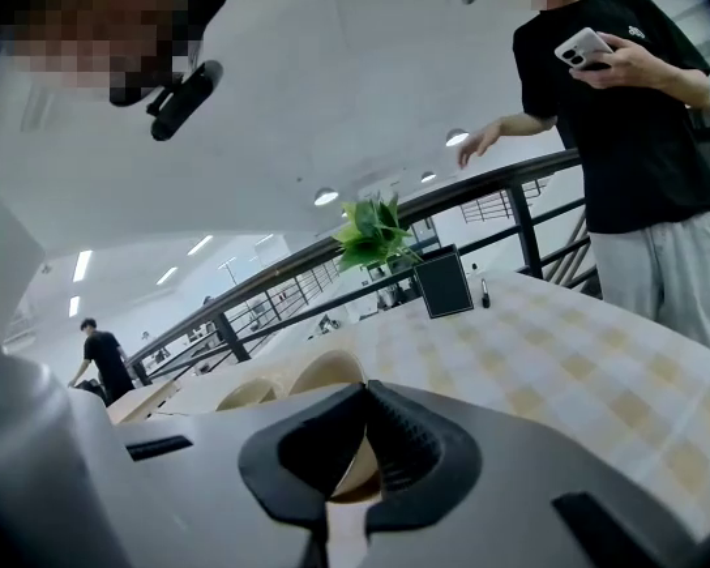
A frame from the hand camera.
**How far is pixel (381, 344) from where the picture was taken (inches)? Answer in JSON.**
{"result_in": 14.7}

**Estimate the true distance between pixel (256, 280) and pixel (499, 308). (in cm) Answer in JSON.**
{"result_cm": 82.4}

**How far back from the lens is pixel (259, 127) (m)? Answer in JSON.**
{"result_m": 2.420}

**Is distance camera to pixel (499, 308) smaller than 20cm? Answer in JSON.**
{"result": false}

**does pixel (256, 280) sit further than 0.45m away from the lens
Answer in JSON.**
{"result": true}

